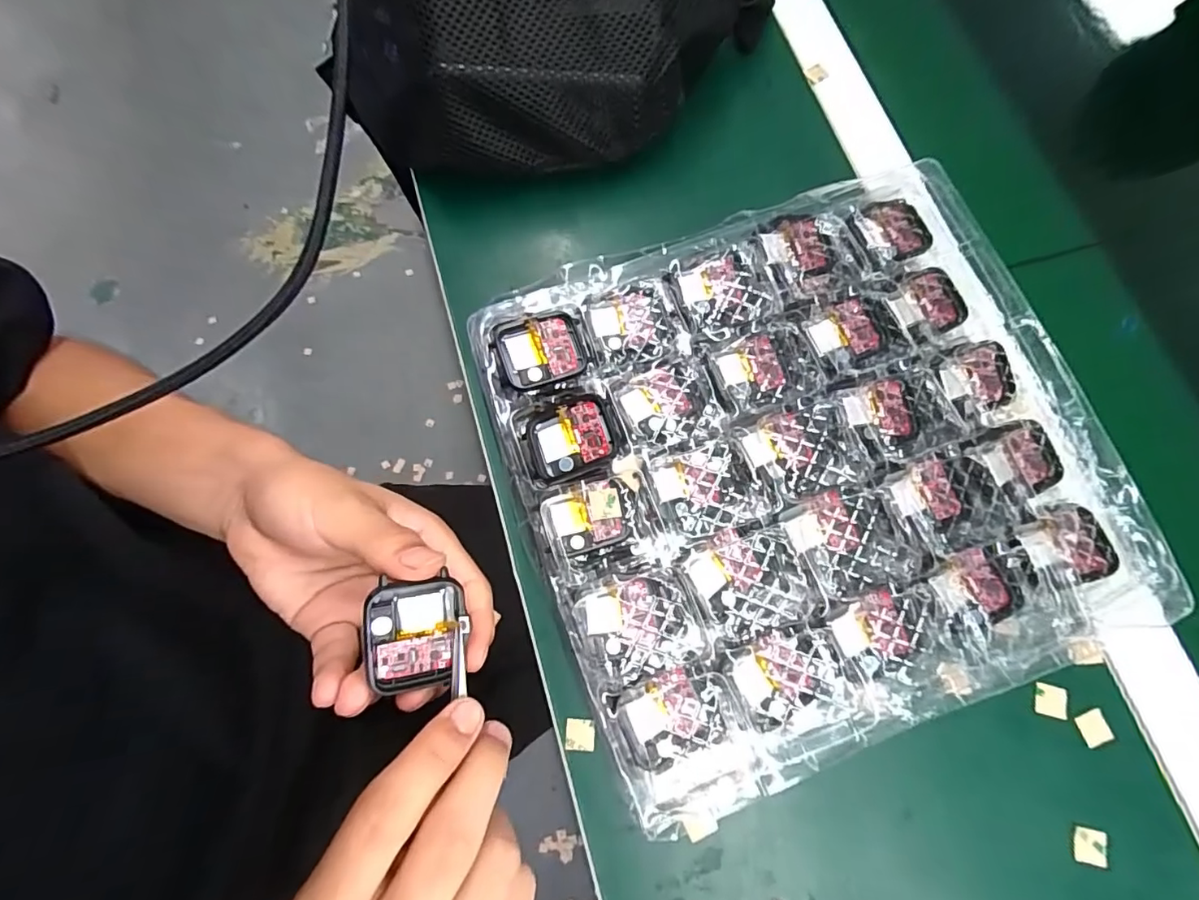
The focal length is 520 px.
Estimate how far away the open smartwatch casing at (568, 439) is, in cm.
26.1
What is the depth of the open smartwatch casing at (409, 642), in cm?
20.5
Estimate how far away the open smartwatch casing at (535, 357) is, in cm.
27.2
